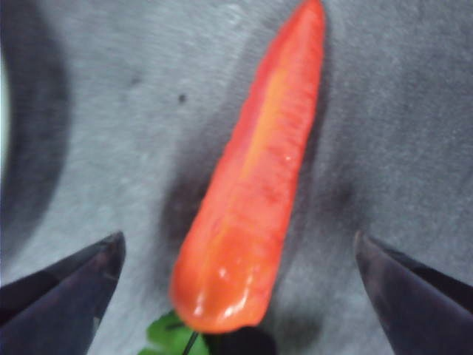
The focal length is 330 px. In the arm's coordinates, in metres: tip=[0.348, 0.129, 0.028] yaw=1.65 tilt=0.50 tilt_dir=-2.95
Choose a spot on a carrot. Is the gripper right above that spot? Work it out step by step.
Carrot: at (227, 264)
Spot straight below the gripper: (242, 240)
Gap right in the picture: about -0.005 m
Gap up in the picture: about -0.007 m
Picture right, in the arm's axes = (cos(yaw), sin(yaw)) = (cos(1.65), sin(1.65)) = (-0.079, 0.997)
Picture up, in the arm's axes = (-sin(yaw), cos(yaw)) = (-0.997, -0.079)
Move = gap right * picture right + gap up * picture up = -0.005 * (-0.079, 0.997) + (-0.007) * (-0.997, -0.079) = (0.007, -0.004) m
New position = tip + move = (0.348, 0.129) + (0.007, -0.004) = (0.355, 0.125) m
Distance to move = sqrt(0.007^2 + (-0.004)^2) = 0.008 m
Lined up (within 0.02 m)? 0.008 < 0.02, so yes
